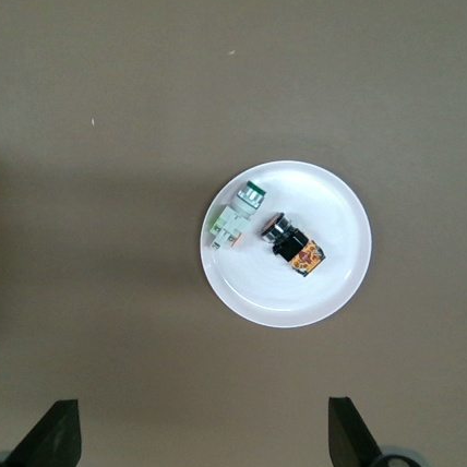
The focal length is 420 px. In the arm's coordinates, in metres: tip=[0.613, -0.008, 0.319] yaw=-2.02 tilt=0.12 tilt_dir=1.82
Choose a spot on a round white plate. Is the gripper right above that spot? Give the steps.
Round white plate: pixel (252, 278)
Where the gripper would land: (244, 251)
Offset right in the picture ≈ 0.008 m
Offset up in the picture ≈ -0.031 m
Picture right, in the arm's axes = (cos(yaw), sin(yaw)) = (cos(-2.02), sin(-2.02)) = (-0.434, -0.901)
Picture up, in the arm's axes = (-sin(yaw), cos(yaw)) = (0.901, -0.434)
Move = offset right × picture right + offset up × picture up = 0.008 × (-0.434, -0.901) + (-0.031) × (0.901, -0.434) = (-0.031, 0.006) m
Target = tip + move = (0.613, -0.008) + (-0.031, 0.006) = (0.582, -0.002) m
Length of the move = √((-0.031)² + 0.006²) = 0.032 m
Lined up (within 0.02 m)? 0.032 ≥ 0.02, so no
